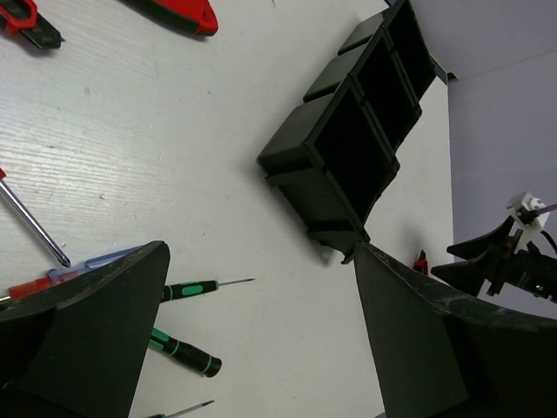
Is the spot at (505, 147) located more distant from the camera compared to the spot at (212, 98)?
yep
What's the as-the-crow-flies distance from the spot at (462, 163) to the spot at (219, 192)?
74.2 centimeters
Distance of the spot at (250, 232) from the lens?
35.7 centimeters
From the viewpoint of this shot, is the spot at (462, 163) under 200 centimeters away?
yep
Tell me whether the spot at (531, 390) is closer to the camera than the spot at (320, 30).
yep
